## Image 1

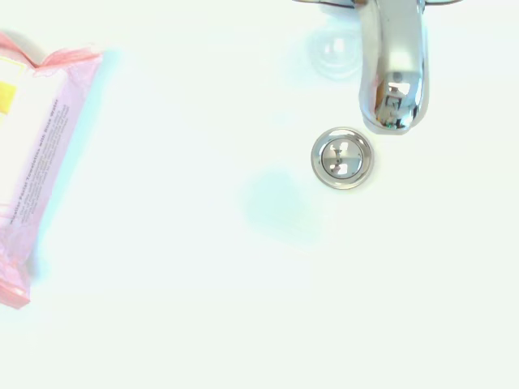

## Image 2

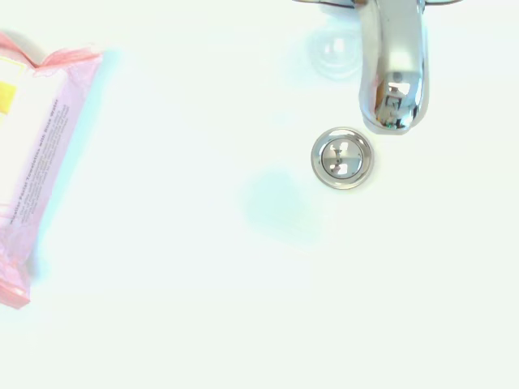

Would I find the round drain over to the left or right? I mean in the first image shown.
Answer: right
